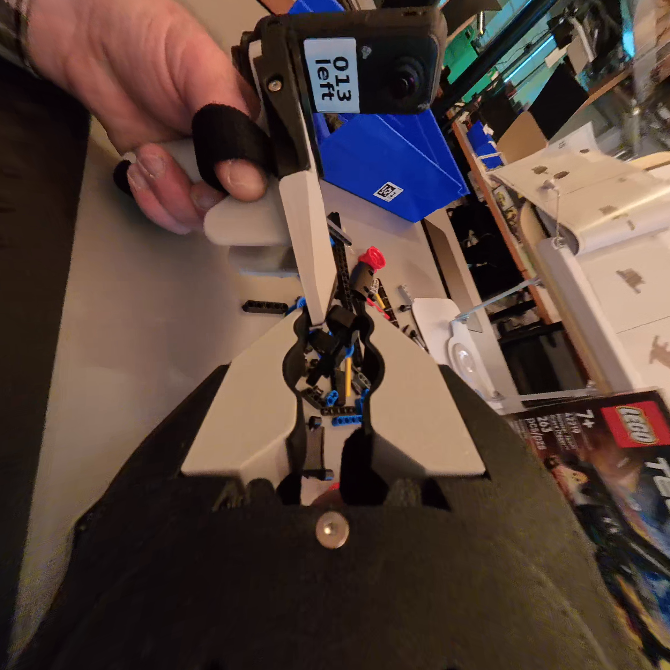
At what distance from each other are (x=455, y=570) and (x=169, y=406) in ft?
0.561

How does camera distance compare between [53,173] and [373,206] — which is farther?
[373,206]

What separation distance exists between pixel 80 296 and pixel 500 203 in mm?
2136

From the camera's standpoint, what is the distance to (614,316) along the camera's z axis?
0.976ft

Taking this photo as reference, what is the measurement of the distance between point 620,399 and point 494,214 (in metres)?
1.798

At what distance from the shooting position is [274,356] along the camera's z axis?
3.80 inches

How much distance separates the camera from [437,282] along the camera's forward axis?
51.2cm

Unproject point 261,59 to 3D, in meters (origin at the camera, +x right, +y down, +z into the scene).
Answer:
(-0.032, -0.119, 0.122)

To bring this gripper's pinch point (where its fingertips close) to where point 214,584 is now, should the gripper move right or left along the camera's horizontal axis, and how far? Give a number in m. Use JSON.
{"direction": "left", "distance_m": 0.019}

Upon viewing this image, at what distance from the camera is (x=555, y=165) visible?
1.188ft

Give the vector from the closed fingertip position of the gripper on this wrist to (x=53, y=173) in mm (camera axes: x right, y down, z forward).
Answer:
(-159, -76, 5)

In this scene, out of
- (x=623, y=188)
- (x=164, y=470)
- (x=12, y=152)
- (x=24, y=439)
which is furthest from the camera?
(x=623, y=188)

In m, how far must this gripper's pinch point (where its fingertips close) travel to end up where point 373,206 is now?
0.367

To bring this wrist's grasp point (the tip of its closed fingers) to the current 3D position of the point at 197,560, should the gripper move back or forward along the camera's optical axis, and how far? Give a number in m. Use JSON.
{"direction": "back", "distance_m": 0.107}

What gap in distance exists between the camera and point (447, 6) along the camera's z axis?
2.270m

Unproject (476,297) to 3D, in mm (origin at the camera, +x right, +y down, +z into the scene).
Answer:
(319, -84, 632)

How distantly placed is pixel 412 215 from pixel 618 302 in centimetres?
32.7

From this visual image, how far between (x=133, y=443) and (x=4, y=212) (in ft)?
0.424

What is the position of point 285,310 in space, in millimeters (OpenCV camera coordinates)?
(-44, -22, 246)

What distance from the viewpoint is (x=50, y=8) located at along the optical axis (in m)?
0.133

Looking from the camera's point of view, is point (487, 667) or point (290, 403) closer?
point (487, 667)

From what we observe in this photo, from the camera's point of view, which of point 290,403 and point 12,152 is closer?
point 290,403

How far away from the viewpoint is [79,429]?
0.139m

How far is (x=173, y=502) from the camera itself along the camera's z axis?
5.6 centimetres

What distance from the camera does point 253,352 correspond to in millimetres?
98

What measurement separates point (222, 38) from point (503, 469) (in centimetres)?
51.9

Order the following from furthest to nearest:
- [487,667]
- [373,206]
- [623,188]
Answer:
[373,206], [623,188], [487,667]
